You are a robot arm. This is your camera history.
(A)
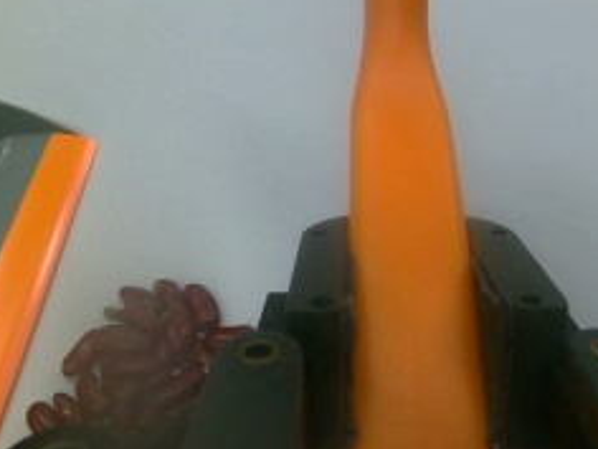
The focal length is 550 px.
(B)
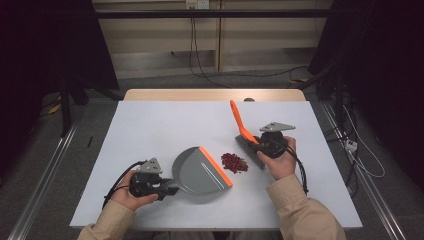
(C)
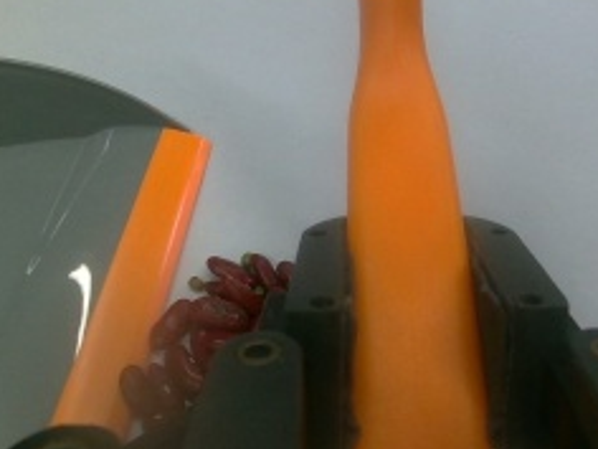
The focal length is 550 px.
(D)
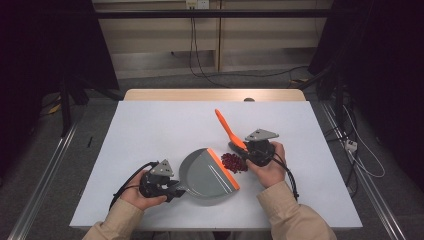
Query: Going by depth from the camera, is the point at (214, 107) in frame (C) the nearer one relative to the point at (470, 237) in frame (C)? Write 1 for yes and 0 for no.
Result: 0
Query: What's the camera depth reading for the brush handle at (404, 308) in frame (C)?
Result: 3.4 in or so.
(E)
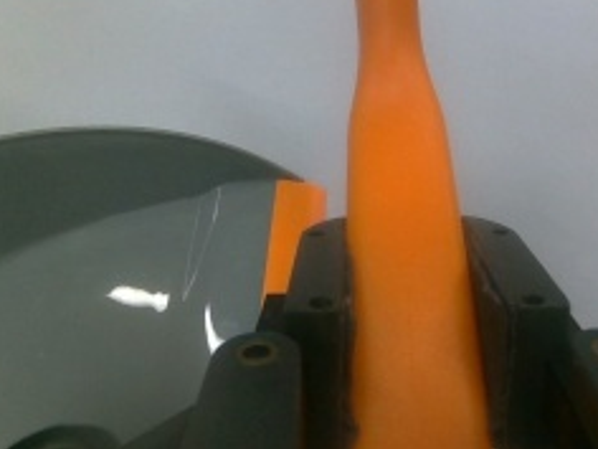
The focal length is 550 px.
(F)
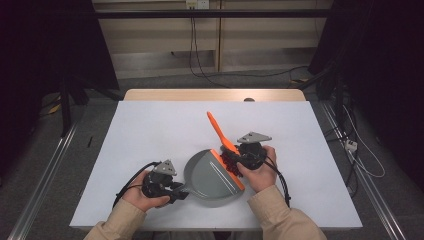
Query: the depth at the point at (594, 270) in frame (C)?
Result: 6.7 in or so.
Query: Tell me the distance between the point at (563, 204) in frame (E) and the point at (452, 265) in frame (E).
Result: About 4.3 in, straight-line.
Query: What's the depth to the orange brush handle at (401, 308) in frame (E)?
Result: I'd say 3.4 in.
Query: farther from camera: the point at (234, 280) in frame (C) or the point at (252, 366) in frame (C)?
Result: The point at (234, 280) in frame (C) is the more distant one.
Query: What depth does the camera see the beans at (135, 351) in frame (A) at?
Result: It's about 6.6 in away.
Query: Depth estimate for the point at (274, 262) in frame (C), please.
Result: It's 6.8 in away.
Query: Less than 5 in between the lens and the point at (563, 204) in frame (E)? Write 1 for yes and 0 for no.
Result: 0
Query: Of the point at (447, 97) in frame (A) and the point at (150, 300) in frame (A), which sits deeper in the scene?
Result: Looks like the point at (447, 97) in frame (A).
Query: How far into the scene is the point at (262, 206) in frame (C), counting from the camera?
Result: The depth is 7.3 in.
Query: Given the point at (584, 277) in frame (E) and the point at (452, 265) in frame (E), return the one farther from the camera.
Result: The farther one is the point at (584, 277) in frame (E).
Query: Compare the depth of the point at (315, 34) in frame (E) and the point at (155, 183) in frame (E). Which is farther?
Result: I'd go with the point at (315, 34) in frame (E).
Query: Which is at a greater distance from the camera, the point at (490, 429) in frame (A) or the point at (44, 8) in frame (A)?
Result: I'd go with the point at (44, 8) in frame (A).
